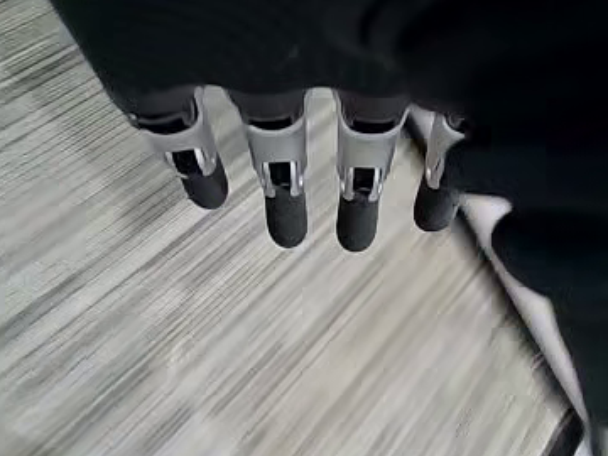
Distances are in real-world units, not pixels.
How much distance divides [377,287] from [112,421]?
15.08 inches

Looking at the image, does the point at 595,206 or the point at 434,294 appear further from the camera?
the point at 434,294

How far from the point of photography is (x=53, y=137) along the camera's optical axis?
1.843ft

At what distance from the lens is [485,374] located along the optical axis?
831 mm

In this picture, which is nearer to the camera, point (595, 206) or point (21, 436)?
point (595, 206)

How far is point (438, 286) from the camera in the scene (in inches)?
31.67

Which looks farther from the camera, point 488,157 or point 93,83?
point 93,83

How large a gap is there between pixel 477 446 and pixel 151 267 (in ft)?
1.886

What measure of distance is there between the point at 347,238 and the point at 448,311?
0.650 meters

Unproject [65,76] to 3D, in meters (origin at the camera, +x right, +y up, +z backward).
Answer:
(-0.237, 0.146, -0.582)

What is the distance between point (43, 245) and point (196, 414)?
232 millimetres

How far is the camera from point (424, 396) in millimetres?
749

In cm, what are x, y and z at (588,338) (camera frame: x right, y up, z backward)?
(3.7, -1.4, -6.5)

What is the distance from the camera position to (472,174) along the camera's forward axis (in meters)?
0.070

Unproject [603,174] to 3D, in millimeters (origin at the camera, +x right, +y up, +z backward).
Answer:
(30, 5, -53)

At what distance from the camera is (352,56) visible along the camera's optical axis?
82mm

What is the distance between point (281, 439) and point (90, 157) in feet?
1.240

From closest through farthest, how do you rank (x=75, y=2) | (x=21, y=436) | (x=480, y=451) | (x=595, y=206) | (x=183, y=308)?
(x=595, y=206), (x=75, y=2), (x=21, y=436), (x=183, y=308), (x=480, y=451)

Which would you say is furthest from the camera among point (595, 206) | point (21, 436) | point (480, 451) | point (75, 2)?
point (480, 451)

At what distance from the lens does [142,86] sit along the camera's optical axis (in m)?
0.097

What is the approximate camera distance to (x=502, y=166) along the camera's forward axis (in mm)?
64

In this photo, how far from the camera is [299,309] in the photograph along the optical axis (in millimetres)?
669

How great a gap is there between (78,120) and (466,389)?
0.643 meters
